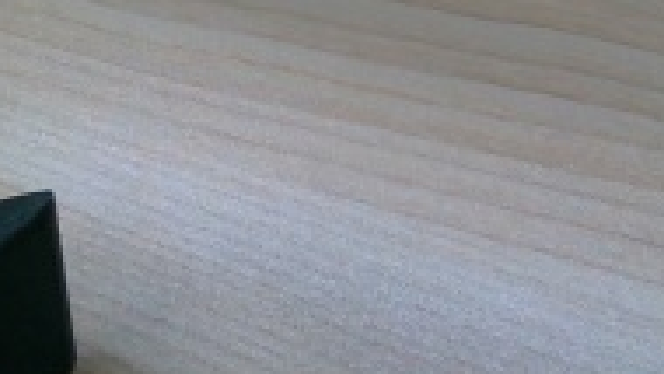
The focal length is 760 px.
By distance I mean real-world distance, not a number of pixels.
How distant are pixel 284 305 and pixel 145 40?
0.229 feet

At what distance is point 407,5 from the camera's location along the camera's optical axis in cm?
16.2

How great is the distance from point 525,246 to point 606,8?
6.1cm

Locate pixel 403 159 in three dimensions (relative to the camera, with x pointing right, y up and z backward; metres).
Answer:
(0.013, 0.005, -0.139)

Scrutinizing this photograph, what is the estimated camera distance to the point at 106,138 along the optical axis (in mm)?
146

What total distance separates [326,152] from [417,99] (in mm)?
21

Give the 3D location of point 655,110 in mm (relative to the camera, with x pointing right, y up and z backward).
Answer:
(61, 15, -140)

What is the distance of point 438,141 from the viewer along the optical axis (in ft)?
0.461

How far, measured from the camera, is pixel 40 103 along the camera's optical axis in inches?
5.97

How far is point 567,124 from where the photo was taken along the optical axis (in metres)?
0.141

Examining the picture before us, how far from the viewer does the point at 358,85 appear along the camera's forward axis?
15.0 cm

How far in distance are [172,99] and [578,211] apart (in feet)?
0.260

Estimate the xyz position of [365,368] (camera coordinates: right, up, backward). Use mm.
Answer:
(5, -27, -115)

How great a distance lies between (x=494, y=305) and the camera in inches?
4.76

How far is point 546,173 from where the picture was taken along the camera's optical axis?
135 millimetres

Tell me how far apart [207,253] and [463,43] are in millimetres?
68

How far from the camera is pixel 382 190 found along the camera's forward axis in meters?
0.135
